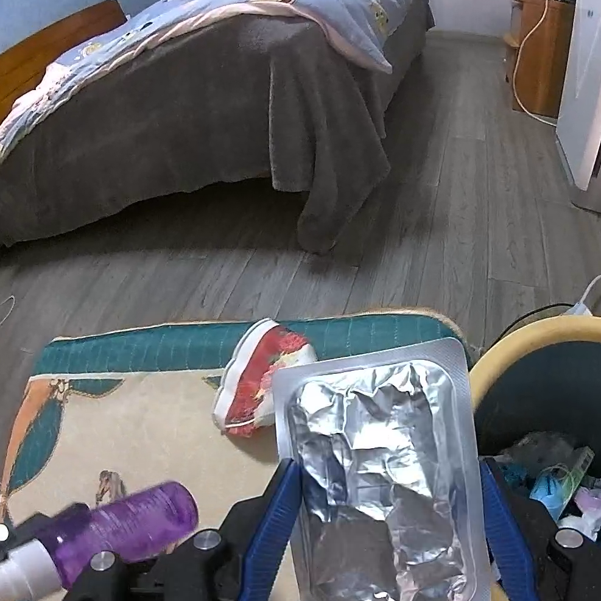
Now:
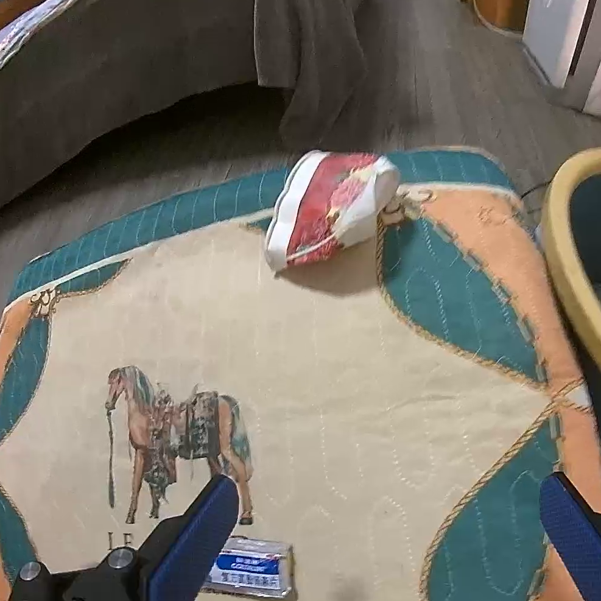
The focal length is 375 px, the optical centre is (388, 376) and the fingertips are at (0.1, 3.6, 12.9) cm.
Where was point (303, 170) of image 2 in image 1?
[250, 341]
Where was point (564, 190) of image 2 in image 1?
[491, 367]
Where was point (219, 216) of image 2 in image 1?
[189, 364]
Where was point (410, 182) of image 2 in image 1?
[338, 358]
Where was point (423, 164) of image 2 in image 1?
[358, 333]
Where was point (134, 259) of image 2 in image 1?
[126, 381]
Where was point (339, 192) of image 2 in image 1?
[268, 374]
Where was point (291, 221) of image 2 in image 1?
[232, 392]
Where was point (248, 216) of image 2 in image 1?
[209, 370]
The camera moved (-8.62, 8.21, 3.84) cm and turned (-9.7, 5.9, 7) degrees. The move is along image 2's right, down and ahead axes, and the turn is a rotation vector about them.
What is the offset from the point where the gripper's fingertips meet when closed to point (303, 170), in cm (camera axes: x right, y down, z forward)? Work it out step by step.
Same point in image 1: (250, 341)
Lens distortion: too large to triangulate
Estimated depth ~ 22.5 cm
Right of the camera ~ -5.8 cm
Down from the camera ~ -14.1 cm
From the fingertips = (right, down, depth) - fingertips = (-5.8, -14.1, 22.5) - (0.1, 3.6, 12.9) = (-5.9, -17.7, 9.6) cm
Would closing now pinch that exact spot? no
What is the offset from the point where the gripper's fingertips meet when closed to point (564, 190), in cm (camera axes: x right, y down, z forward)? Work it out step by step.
Same point in image 1: (491, 367)
Lens distortion: too large to triangulate
Estimated depth ~ 21.0 cm
Right of the camera ~ 11.9 cm
Down from the camera ~ -12.6 cm
From the fingertips = (right, down, depth) - fingertips = (11.9, -12.6, 21.0) - (0.1, 3.6, 12.9) = (11.8, -16.2, 8.1) cm
Would closing now pinch that exact spot? no
